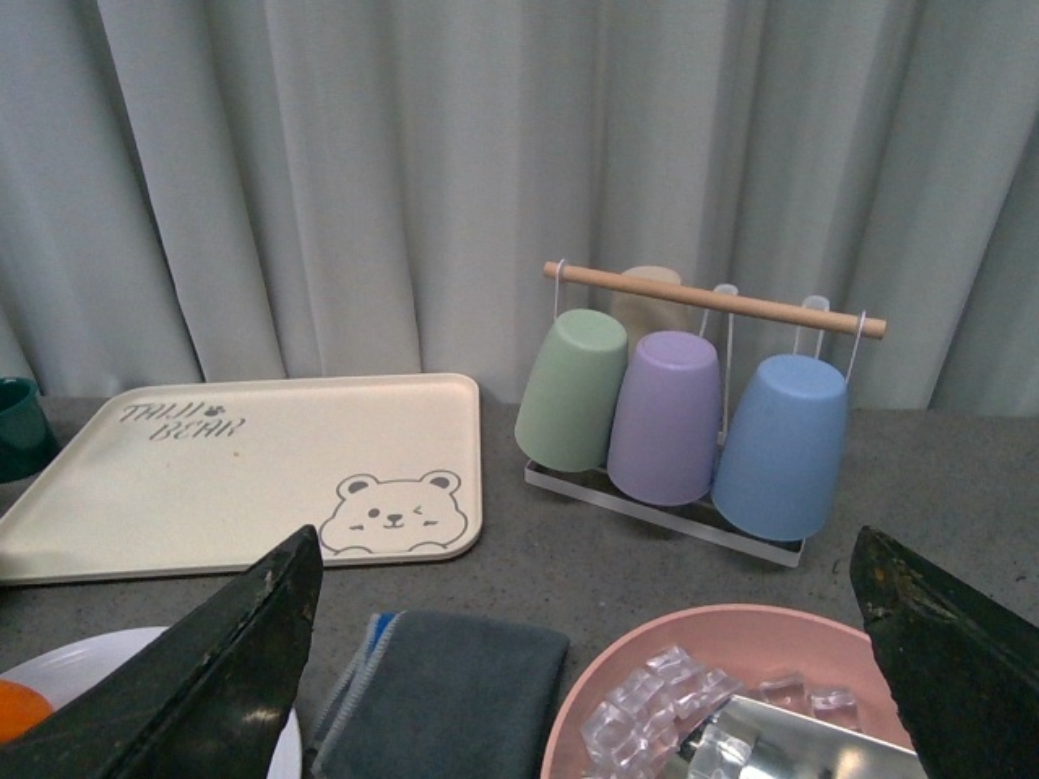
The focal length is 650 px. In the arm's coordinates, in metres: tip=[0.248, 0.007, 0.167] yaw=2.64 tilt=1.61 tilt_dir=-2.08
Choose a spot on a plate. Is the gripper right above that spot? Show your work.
Plate: at (67, 672)
Where the gripper would land: below the image
Gap right in the image ≈ -0.281 m
Gap up in the image ≈ 0.179 m
Image right, in the arm's axes = (cos(yaw), sin(yaw)) = (cos(2.64), sin(2.64)) = (-0.877, 0.481)
Image up, in the arm's axes = (-sin(yaw), cos(yaw)) = (-0.481, -0.877)
Move = gap right × image right + gap up × image up = -0.281 × (-0.877, 0.481) + 0.179 × (-0.481, -0.877) = (0.160, -0.292) m
Goal = tip + move = (0.248, 0.007) + (0.160, -0.292) = (0.408, -0.285) m
Distance to move = √(0.160² + (-0.292)²) = 0.333 m
Lined up (within 0.02 m)? 0.333 ≥ 0.02, so no
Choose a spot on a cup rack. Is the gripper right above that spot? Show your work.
Cup rack: at (698, 520)
Where the gripper would land: below the image
Gap right in the image ≈ 0.122 m
Gap up in the image ≈ 0.318 m
Image right, in the arm's axes = (cos(yaw), sin(yaw)) = (cos(2.64), sin(2.64)) = (-0.877, 0.481)
Image up, in the arm's axes = (-sin(yaw), cos(yaw)) = (-0.481, -0.877)
Move = gap right × image right + gap up × image up = 0.122 × (-0.877, 0.481) + 0.318 × (-0.481, -0.877) = (-0.260, -0.220) m
Goal = tip + move = (0.248, 0.007) + (-0.260, -0.220) = (-0.012, -0.213) m
Distance to move = √((-0.260)² + (-0.220)²) = 0.341 m
Lined up (within 0.02 m)? 0.341 ≥ 0.02, so no
